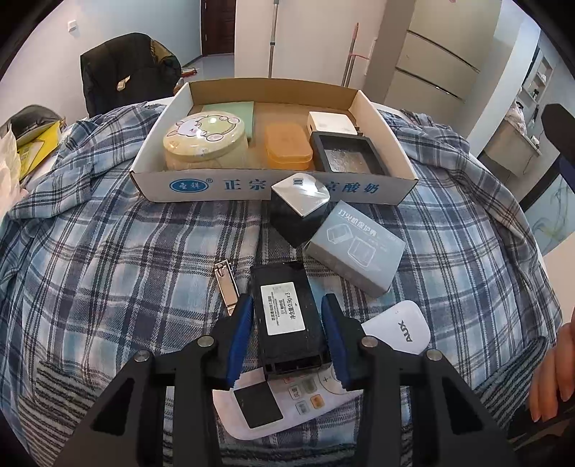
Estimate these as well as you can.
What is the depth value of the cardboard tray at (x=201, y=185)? Around 15.4 centimetres.
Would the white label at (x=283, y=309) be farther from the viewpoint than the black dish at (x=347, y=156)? No.
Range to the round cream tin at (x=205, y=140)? Around 14.1 centimetres.
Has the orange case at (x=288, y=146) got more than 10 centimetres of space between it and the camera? Yes.
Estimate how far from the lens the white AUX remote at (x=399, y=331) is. Around 12.1 centimetres.
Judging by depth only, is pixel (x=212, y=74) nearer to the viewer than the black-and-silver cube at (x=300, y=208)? No.
